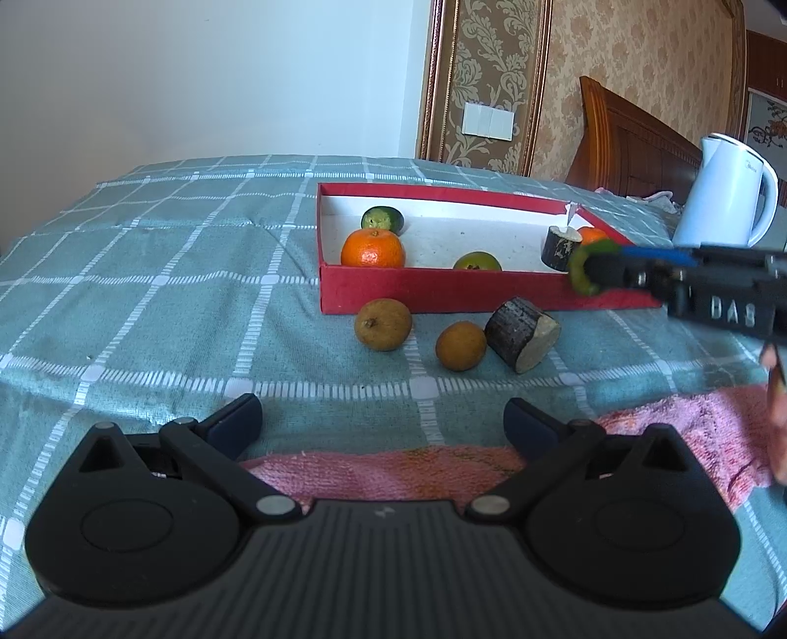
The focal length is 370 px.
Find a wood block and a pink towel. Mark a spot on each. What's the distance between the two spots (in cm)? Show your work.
Wood block: pixel (523, 334), depth: about 17.9 cm
Pink towel: pixel (394, 472), depth: about 12.0 cm
Offset in the image plane: about 8.1 cm
Depth offset = 17.9 - 12.0 = 5.9 cm
Straight-line distance = sqrt(offset in the image plane^2 + depth offset^2) = sqrt(8.1^2 + 5.9^2) = 10.0 cm
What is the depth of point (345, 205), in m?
0.36
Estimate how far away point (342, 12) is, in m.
0.67
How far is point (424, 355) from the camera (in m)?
0.20
